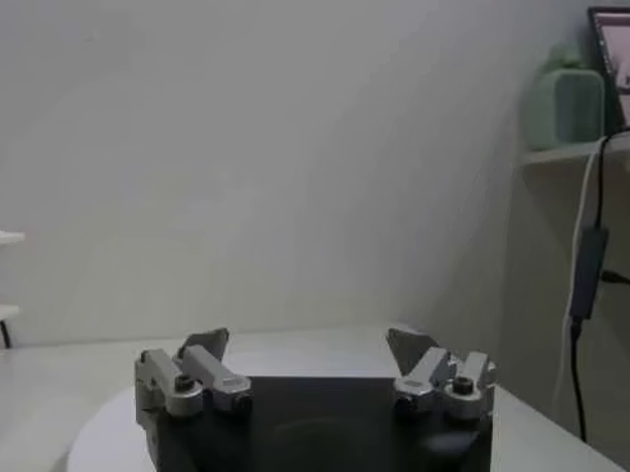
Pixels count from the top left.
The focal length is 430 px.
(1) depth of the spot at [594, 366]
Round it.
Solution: Roughly 84 cm
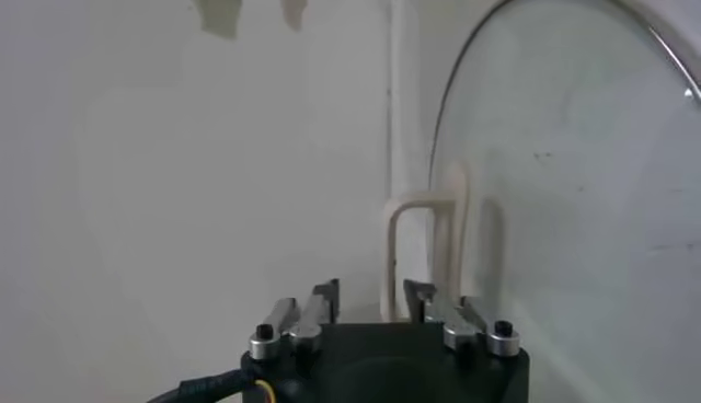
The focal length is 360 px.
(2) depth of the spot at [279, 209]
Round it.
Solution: Roughly 68 cm
